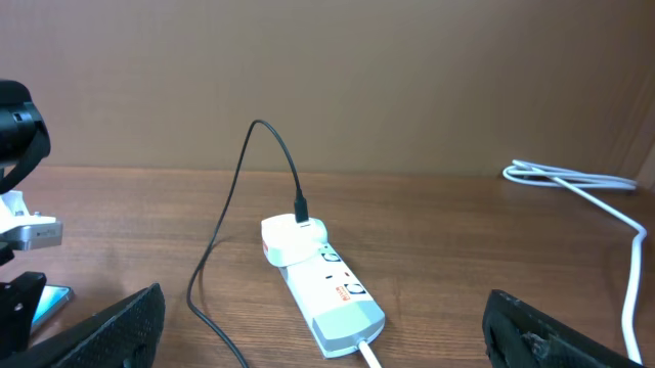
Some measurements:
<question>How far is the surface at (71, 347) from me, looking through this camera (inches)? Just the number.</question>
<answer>2.4</answer>
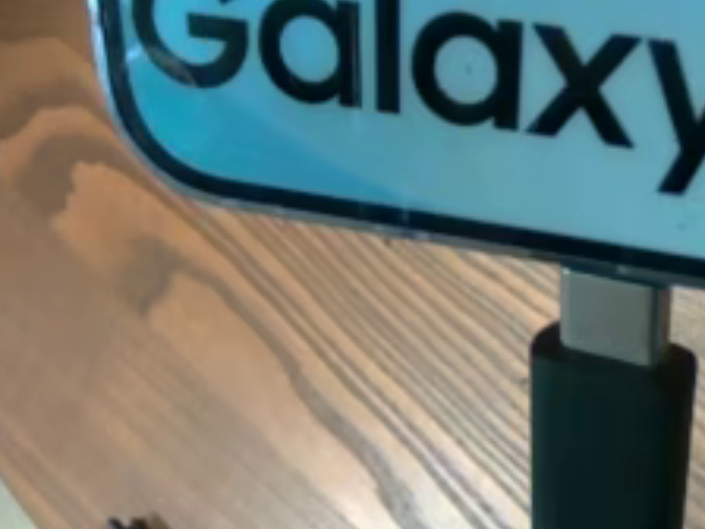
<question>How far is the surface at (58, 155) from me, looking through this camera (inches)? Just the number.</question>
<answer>27.3</answer>
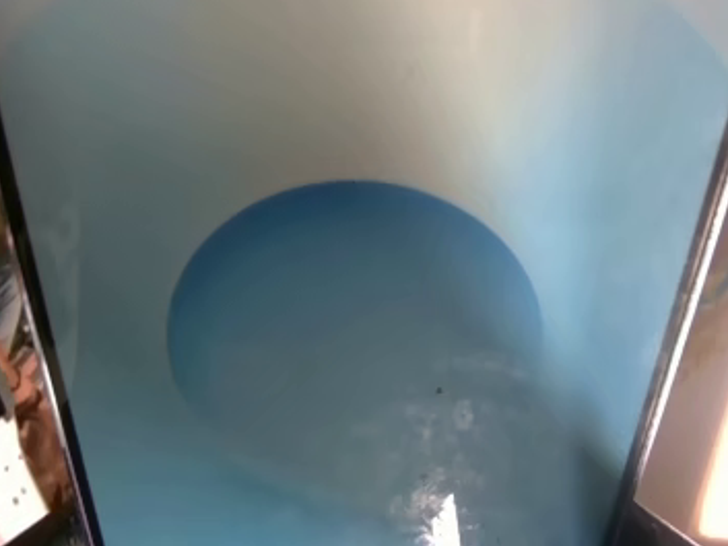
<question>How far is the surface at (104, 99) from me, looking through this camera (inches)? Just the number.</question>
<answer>2.6</answer>
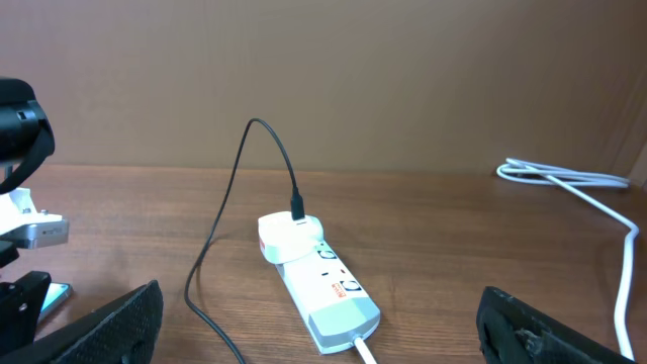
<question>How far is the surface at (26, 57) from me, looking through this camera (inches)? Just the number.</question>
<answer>23.0</answer>
